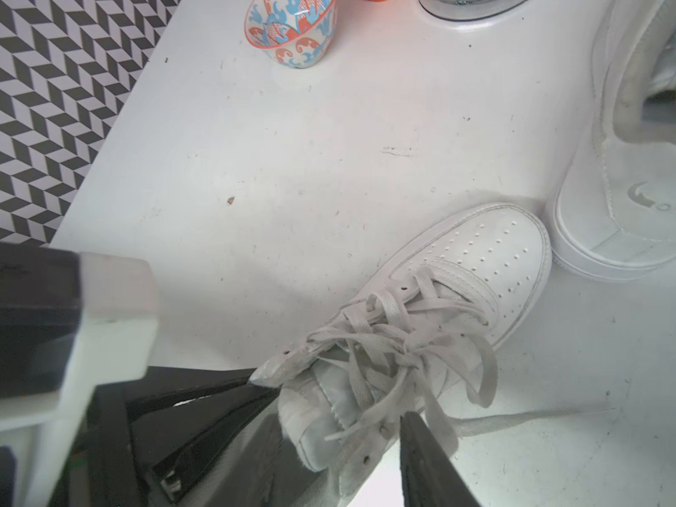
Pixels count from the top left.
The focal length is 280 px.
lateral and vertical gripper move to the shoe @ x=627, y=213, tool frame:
right: 14.7 cm; up: 4.7 cm
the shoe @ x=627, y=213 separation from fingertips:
16.9 cm
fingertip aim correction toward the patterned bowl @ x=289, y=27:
left: 4.2 cm; up: 17.6 cm
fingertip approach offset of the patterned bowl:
38.0 cm
